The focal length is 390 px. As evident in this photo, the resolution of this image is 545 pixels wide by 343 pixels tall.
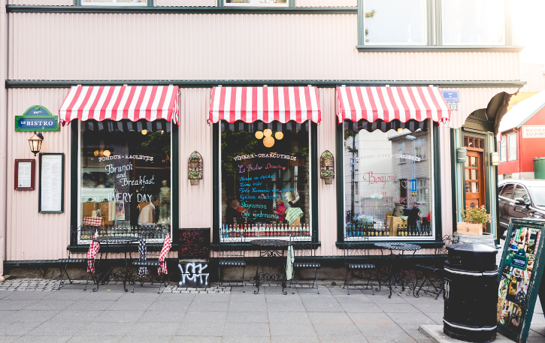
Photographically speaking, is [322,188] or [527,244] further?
[322,188]

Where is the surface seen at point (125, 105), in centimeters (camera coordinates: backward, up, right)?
(-713, 121, -269)

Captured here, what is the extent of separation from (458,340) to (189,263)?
461 centimetres

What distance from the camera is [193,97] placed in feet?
25.6

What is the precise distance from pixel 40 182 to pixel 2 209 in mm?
830

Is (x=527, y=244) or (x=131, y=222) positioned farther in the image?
(x=131, y=222)

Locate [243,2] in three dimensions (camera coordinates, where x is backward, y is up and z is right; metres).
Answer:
(-8.02, 3.48, -0.59)

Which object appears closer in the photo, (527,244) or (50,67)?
(527,244)

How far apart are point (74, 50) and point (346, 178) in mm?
6014

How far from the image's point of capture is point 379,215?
26.5 feet

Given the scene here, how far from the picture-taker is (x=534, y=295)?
450 centimetres

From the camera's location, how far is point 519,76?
8.03 m

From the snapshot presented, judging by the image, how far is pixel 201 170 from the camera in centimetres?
768

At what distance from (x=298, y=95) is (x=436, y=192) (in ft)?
11.2

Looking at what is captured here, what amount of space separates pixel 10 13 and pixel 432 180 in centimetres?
909

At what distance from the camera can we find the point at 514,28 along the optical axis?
26.7ft

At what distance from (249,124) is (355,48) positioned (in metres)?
2.67

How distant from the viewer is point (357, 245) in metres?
7.70

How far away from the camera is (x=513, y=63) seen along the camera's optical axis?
8.06m

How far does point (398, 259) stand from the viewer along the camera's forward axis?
23.8 ft

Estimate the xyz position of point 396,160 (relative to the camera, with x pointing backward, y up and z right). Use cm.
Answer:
(-811, 23, 258)
